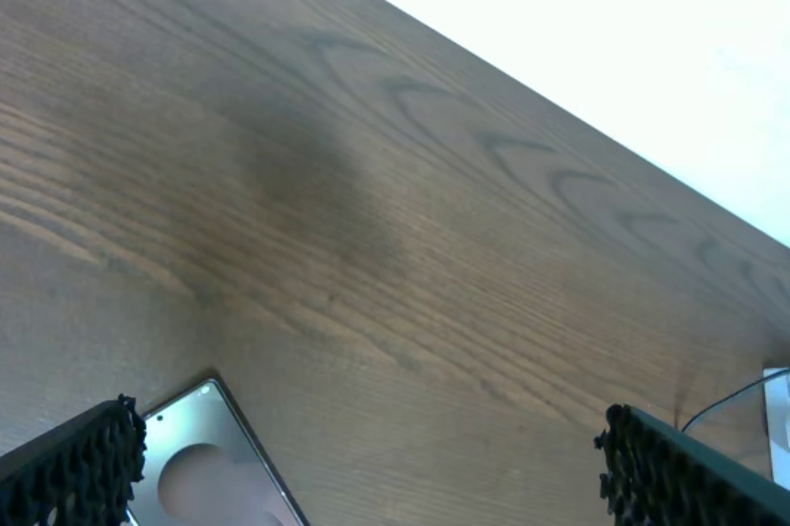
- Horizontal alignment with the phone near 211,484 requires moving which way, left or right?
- Left, I think.
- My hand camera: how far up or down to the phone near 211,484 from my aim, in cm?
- A correction of 19cm down.
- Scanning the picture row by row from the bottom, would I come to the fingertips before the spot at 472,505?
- No.
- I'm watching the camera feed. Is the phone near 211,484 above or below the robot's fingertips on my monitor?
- The phone near 211,484 appears below the robot's fingertips in the picture.
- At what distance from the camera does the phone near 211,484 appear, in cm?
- I'd say 30cm.
